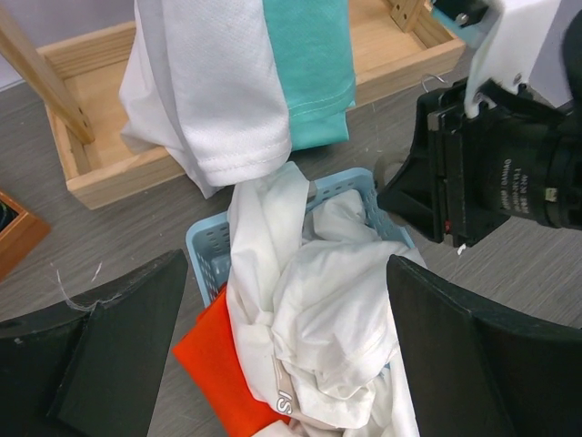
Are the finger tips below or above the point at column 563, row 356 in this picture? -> above
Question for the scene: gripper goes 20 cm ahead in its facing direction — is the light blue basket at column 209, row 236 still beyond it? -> no
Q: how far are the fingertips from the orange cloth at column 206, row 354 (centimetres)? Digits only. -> 17.5
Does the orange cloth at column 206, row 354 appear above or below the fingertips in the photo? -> below
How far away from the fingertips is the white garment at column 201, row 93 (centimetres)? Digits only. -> 9.1
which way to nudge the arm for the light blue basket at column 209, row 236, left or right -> left
